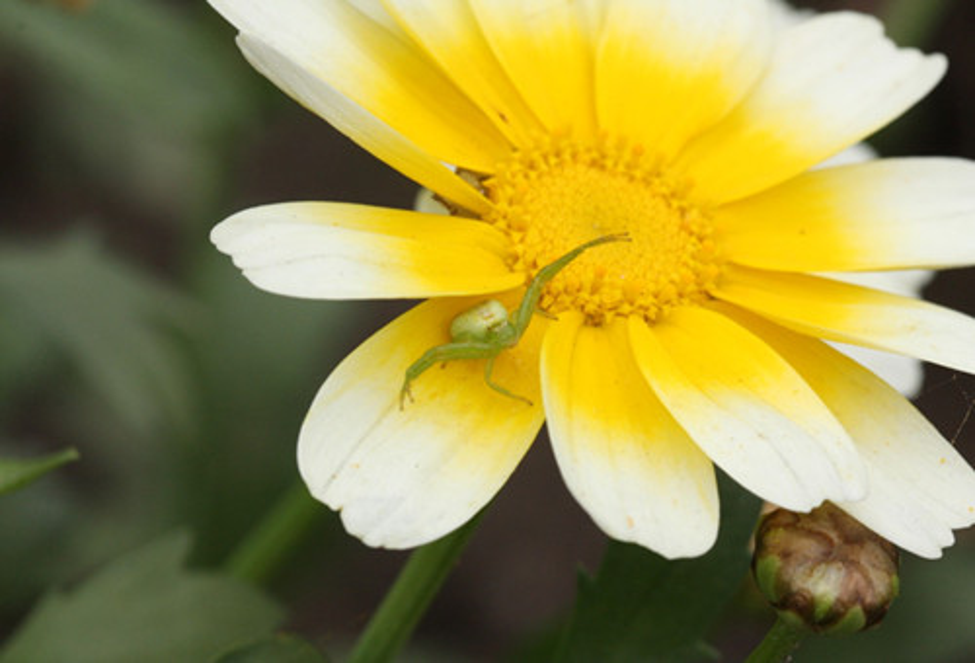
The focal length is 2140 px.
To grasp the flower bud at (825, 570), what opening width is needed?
0.010 metres
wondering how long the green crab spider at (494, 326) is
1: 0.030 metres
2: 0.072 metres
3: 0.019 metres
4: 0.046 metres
3
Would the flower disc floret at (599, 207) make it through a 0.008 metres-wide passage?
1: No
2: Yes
1
